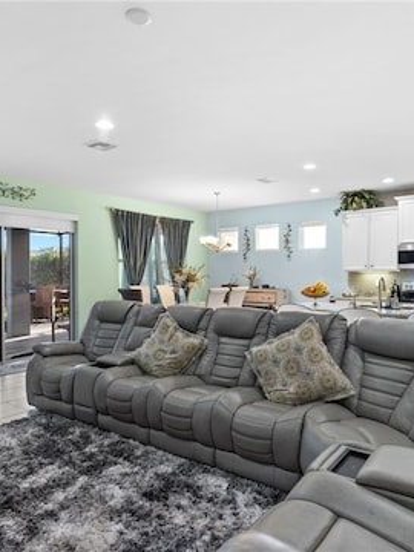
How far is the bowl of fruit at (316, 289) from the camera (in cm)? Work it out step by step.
Opposite edges: (302, 295), (327, 285)
Real size: about 30.4 cm
Apparent size = sqrt((327 - 302)^2 + (295 - 285)^2) = 27 px
Focal length: about 420 px
Depth = focal length * real size / apparent size = 420 * 30.4 / 27 = 472.9 cm
